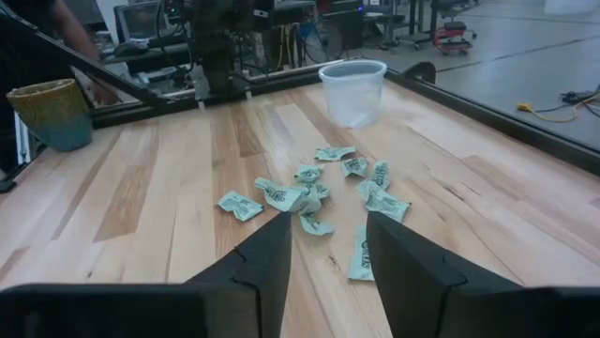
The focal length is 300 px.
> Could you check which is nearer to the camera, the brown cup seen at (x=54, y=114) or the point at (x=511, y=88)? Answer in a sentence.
I'd say the brown cup seen at (x=54, y=114).
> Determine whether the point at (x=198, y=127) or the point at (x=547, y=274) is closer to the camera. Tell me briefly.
The point at (x=547, y=274), it seems.
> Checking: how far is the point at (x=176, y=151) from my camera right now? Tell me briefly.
Around 51 centimeters.
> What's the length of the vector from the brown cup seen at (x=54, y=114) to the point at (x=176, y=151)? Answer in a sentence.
My estimate is 23 centimeters.
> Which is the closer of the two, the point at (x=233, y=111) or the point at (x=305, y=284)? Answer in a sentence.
I'd say the point at (x=305, y=284).
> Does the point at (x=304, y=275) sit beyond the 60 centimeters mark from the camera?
nope
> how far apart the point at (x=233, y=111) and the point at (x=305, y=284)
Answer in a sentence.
That's roughly 47 centimeters.
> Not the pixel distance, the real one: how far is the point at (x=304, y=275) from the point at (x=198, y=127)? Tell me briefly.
Estimated: 42 centimeters.
